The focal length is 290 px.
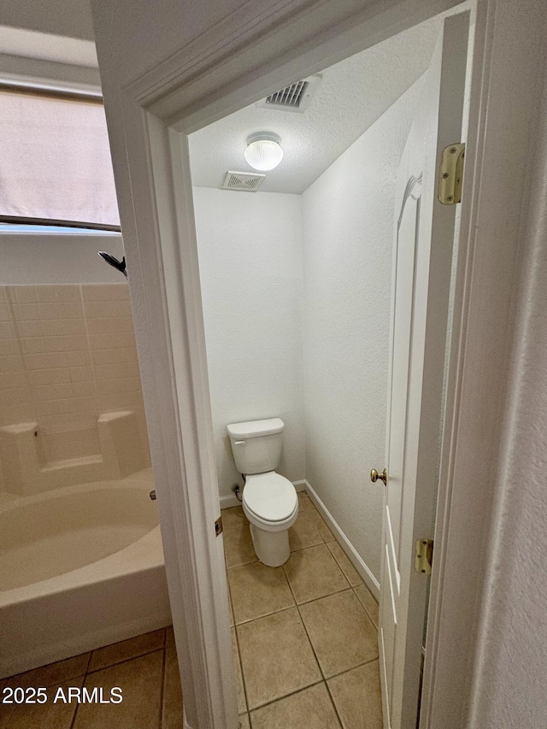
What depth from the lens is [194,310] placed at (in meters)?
0.71

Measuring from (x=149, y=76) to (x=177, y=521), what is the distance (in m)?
1.03

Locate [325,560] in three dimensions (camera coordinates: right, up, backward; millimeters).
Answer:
(315, -1192, -1744)

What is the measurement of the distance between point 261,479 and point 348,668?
3.18ft

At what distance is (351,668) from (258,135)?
2.38 m

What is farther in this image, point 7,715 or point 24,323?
point 24,323

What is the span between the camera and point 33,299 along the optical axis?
1.70 metres

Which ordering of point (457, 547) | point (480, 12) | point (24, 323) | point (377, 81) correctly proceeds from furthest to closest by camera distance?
point (24, 323)
point (377, 81)
point (457, 547)
point (480, 12)

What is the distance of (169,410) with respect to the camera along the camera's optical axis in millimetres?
728

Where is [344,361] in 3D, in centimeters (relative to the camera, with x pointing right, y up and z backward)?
(41, 2, -166)

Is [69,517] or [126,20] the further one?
[69,517]

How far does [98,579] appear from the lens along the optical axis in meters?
1.23

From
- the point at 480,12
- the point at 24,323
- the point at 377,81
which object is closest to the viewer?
the point at 480,12

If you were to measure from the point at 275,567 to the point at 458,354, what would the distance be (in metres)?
1.79

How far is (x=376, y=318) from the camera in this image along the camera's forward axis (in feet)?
4.42

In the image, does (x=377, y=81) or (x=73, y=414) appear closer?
(x=377, y=81)

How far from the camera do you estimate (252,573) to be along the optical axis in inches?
66.1

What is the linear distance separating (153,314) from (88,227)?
1.47 meters

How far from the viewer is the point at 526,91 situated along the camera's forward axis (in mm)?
353

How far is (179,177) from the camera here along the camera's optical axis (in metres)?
0.64

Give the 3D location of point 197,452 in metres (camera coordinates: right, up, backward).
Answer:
(-0.20, -0.23, -0.76)

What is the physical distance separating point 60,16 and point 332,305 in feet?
5.12

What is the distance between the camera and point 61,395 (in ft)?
5.99
